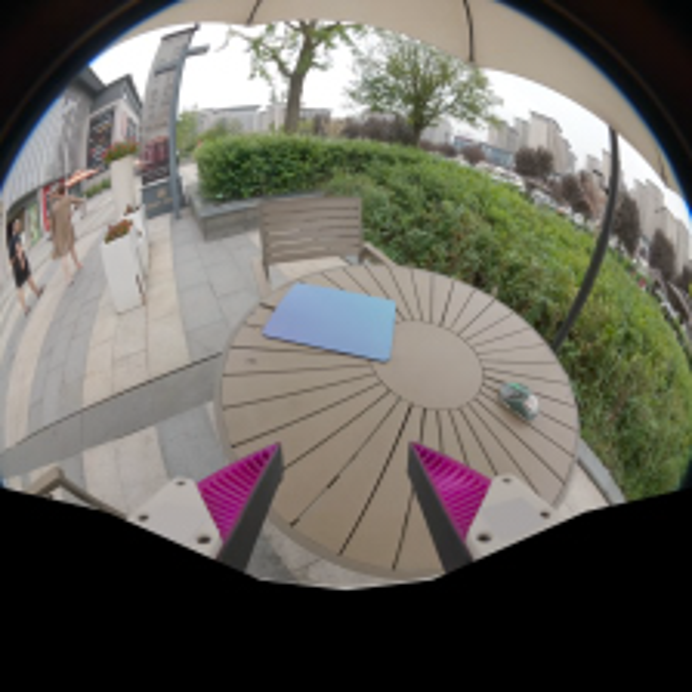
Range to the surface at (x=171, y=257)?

2328 millimeters

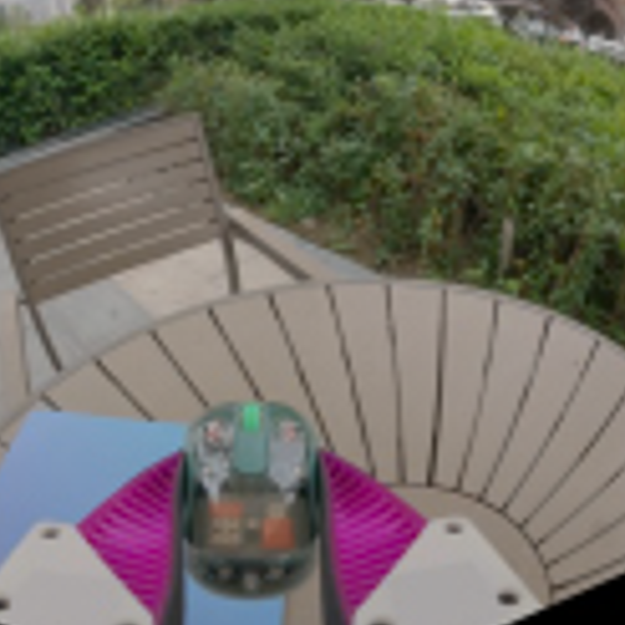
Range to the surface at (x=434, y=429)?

385 millimeters

